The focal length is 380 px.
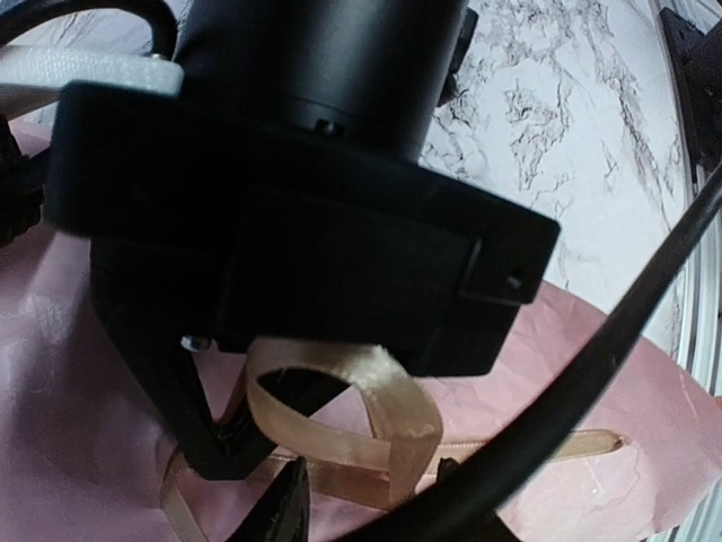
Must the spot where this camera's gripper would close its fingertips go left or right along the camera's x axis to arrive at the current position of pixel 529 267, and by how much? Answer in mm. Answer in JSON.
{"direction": "right", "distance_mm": 21}

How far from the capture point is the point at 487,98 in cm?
19.0

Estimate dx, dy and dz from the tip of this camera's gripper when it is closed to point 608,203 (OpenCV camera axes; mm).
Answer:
(133, -95, 87)

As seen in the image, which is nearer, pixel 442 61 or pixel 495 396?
pixel 442 61

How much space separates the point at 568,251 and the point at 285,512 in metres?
0.169

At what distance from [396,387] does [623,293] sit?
16.7 centimetres

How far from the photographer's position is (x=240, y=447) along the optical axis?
0.315ft

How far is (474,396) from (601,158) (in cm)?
15.8

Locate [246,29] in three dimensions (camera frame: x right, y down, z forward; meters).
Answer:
(-0.018, -0.038, 0.047)

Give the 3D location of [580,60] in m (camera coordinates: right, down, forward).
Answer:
(0.145, -0.149, 0.203)

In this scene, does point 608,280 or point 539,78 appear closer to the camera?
point 608,280

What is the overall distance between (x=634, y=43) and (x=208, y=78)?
332mm

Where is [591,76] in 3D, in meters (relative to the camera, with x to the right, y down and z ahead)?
(0.150, -0.136, 0.201)

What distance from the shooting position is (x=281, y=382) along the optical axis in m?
0.083

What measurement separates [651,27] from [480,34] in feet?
0.651

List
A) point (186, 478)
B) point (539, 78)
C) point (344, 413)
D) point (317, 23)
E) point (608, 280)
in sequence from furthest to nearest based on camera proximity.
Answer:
1. point (539, 78)
2. point (608, 280)
3. point (344, 413)
4. point (186, 478)
5. point (317, 23)

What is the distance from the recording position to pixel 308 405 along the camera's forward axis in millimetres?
88

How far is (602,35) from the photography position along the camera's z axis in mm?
213

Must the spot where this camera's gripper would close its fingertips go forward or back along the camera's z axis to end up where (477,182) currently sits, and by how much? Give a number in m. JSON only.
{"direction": "forward", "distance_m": 0.085}

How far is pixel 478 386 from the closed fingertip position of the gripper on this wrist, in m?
0.060

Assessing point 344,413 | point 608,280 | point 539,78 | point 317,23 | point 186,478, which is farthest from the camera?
point 539,78

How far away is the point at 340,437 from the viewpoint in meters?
0.081

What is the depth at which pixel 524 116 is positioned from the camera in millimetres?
188

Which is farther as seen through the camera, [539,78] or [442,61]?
[539,78]

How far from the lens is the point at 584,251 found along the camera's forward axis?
0.173 meters

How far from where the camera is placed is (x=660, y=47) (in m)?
0.219

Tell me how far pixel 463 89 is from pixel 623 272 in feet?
0.436
